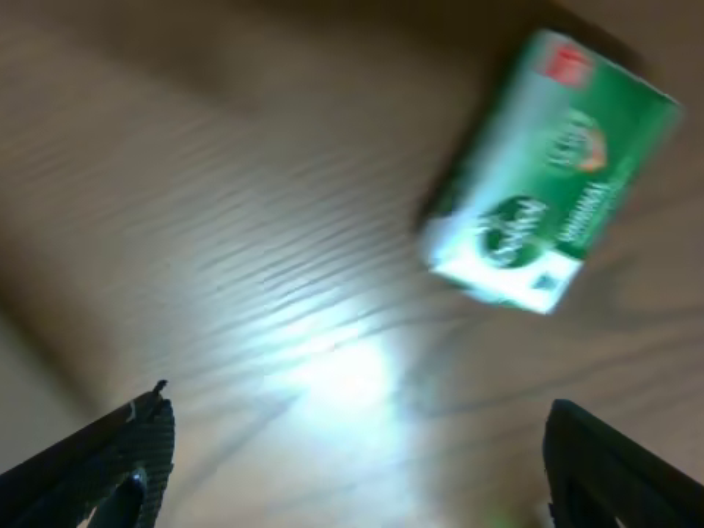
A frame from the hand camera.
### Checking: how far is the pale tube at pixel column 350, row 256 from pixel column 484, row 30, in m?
no pale tube in this image

### Point to the green box.
column 550, row 175

